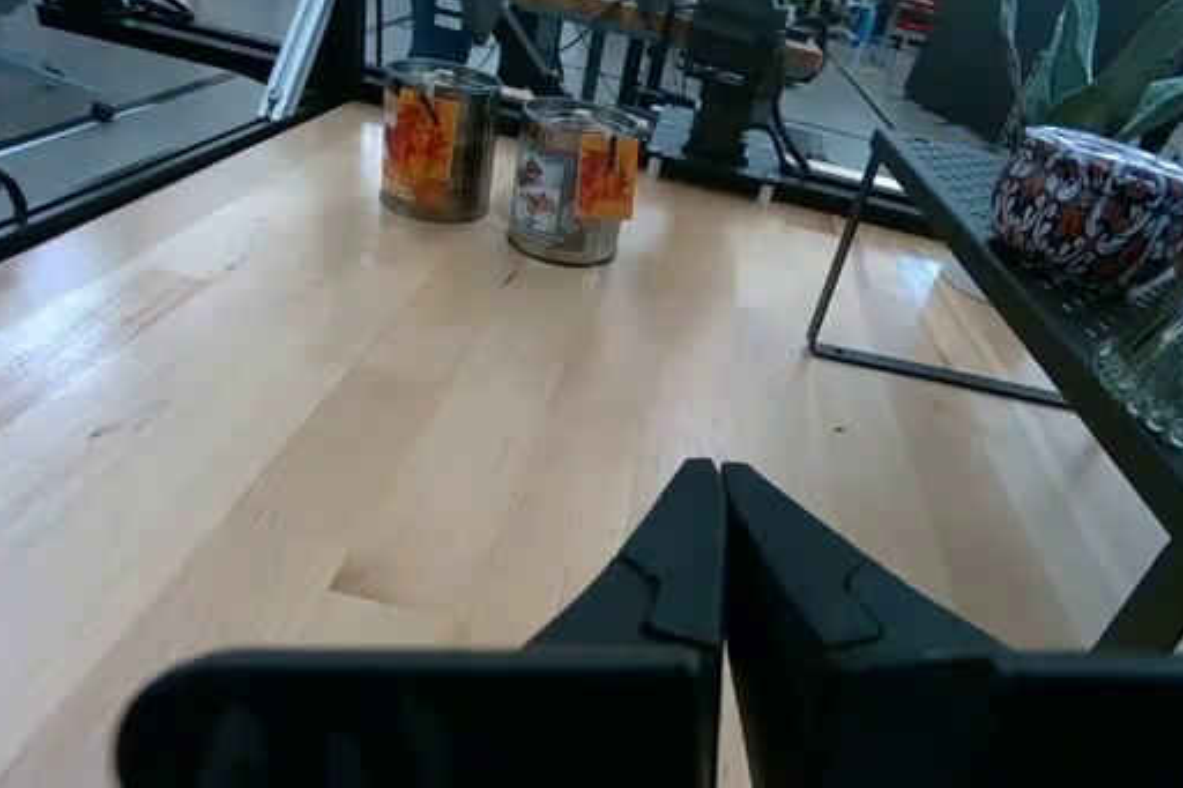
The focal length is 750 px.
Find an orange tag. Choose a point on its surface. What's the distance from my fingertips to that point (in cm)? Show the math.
Where the fingertips would meet: at (730, 503), depth ≈ 10.9 cm
Orange tag: at (606, 153), depth ≈ 45.2 cm
Ahead = object depth − fingertip depth = 45.2 − 10.9 = 34.3 cm
Right of the fingertips ≈ -4.2 cm
Down from the fingertips ≈ -15.2 cm
Straight-line distance = √(ahead² + right² + down²) = √(34.3² + (-4.2)² + (-15.2)²) = 37.8 cm
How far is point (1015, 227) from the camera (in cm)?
26.9
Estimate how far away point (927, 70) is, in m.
2.828
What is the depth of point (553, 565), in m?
0.277
